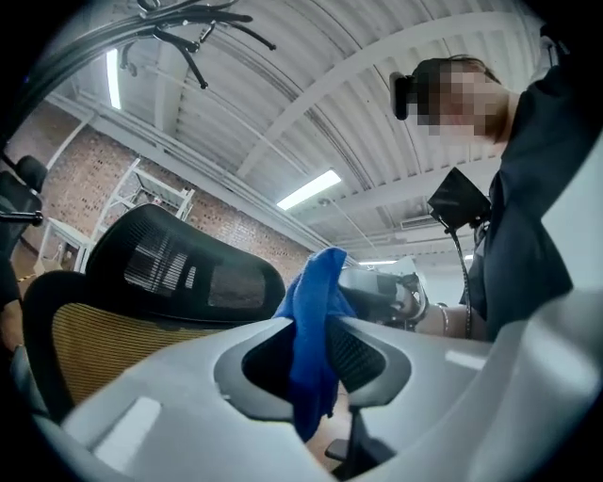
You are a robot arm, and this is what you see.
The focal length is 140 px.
Input: Between the surface at (x=176, y=202) and the surface at (x=314, y=356), which is nearer the lens?
Output: the surface at (x=314, y=356)
Input: Which of the surface at (x=296, y=225) or the surface at (x=258, y=119) is the shorter distance from the camera?
Output: the surface at (x=258, y=119)
Input: whats closer to the camera the surface at (x=288, y=169) or the surface at (x=278, y=278)
Output: the surface at (x=278, y=278)
Input: What's the depth to the surface at (x=389, y=131) (meters)?
Output: about 1.31 metres
Input: If I drew a straight line from the surface at (x=296, y=225) to the surface at (x=288, y=169), how long would it be (meters)?
Output: about 1.29 metres
Input: Straight-line distance, the surface at (x=176, y=202) to the surface at (x=314, y=356) (meters)?
Output: about 2.76 metres
